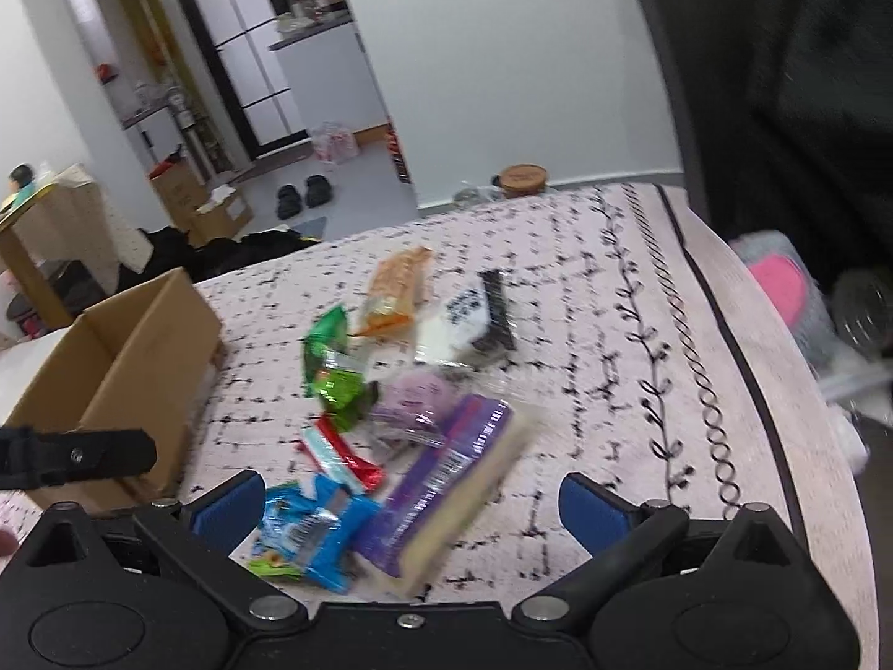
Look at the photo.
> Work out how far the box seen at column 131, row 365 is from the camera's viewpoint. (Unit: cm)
Estimated at 28 cm.
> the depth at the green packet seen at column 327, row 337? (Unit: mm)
Its depth is about 304 mm.
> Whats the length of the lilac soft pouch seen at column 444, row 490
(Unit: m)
I'd put the lilac soft pouch seen at column 444, row 490 at 0.11 m.
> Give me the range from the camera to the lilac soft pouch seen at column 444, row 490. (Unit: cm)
It's roughly 21 cm from the lens.
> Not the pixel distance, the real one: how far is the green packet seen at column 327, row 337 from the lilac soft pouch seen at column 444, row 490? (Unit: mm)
Around 142 mm, point to point.
